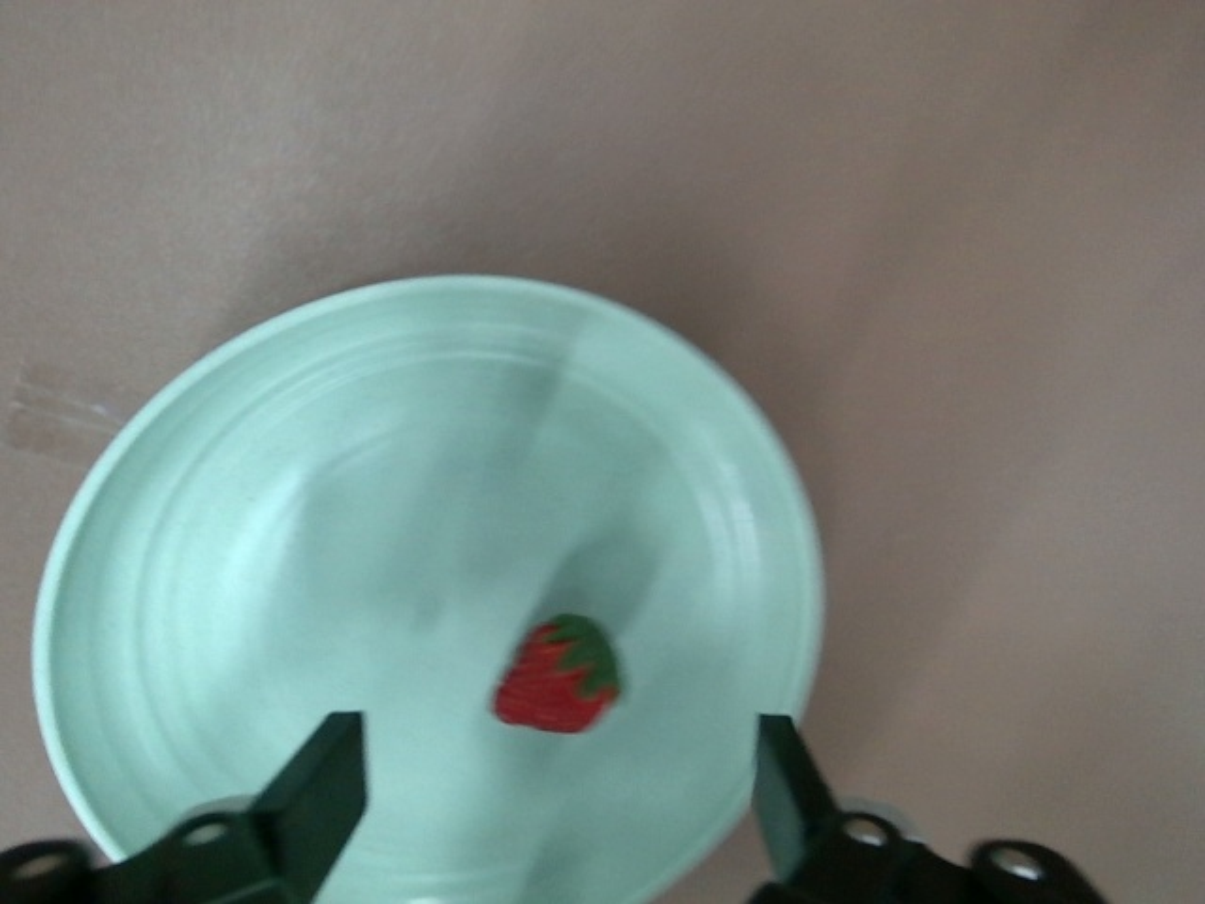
Query: Would you mind estimating how wide the strawberry at (556, 678) is?
Result: I'd put it at 3 centimeters.
Query: If you measured straight from the strawberry at (556, 678) to the plate at (168, 492) with a ruler, what would you get?
Result: 11 centimeters
Query: what is distance of the plate at (168, 492) to the camera
Result: Maybe 18 centimeters.
